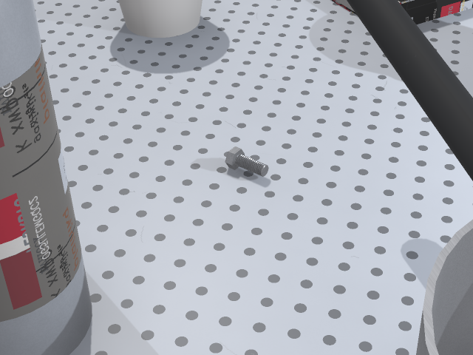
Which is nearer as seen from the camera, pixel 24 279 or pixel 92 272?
pixel 24 279

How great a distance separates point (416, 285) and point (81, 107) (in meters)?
0.28

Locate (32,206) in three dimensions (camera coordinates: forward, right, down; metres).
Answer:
(0.309, -0.083, 0.012)

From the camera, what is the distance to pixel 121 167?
487mm

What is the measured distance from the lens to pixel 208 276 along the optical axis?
16.02 inches

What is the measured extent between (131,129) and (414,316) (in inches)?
9.41

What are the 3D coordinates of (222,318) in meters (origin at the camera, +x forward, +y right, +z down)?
(0.383, -0.007, 0.071)

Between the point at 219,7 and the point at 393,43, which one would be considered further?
the point at 219,7

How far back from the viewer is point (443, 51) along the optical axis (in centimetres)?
60.4

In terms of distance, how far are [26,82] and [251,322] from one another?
169 millimetres

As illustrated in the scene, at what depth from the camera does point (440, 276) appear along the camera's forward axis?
10.90 inches

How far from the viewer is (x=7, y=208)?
0.30 meters

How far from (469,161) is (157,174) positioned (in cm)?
21.3

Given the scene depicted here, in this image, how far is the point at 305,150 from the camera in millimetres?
498

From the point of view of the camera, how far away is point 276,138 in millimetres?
510

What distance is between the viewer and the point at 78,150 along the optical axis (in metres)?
0.50

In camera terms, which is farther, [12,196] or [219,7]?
[219,7]
